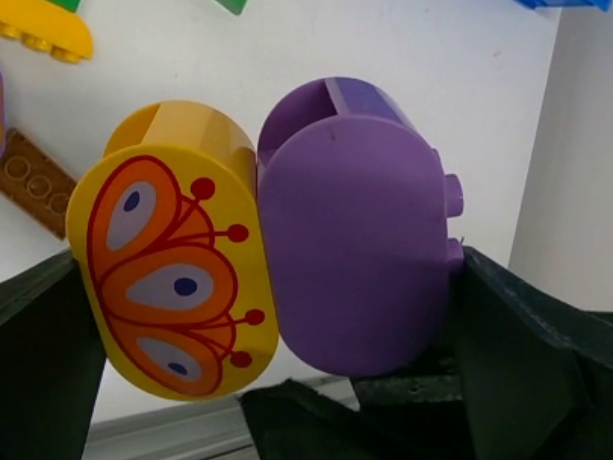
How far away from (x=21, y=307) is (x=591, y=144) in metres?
0.738

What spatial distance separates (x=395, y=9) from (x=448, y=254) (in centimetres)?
42.4

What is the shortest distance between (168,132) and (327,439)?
0.069 metres

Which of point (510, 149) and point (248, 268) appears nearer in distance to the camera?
point (248, 268)

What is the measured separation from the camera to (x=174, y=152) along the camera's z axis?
0.369 feet

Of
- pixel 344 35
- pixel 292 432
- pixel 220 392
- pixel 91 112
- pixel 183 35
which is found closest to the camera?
pixel 292 432

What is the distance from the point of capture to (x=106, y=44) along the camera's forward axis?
13.56 inches

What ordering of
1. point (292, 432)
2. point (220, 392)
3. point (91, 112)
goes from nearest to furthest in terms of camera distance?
1. point (292, 432)
2. point (220, 392)
3. point (91, 112)

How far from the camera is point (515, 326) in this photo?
0.328ft

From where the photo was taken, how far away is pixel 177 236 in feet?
0.396

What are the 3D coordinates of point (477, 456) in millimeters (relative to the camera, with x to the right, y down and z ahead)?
(35, 46, 123)

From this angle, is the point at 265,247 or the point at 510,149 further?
the point at 510,149

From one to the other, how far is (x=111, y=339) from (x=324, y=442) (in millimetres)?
51

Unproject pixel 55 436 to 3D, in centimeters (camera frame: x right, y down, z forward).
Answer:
(-4.7, 3.9, 11.4)

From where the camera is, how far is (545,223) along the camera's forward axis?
0.757 meters

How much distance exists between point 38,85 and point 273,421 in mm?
278

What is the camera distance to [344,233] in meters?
0.122

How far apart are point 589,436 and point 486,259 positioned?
58 millimetres

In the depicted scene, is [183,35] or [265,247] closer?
[265,247]

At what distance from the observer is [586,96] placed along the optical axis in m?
0.716

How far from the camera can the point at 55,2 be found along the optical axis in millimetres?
291

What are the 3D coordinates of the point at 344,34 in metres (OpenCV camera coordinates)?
(0.030, -0.158, 0.470)

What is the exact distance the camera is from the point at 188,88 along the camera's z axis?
38.8cm
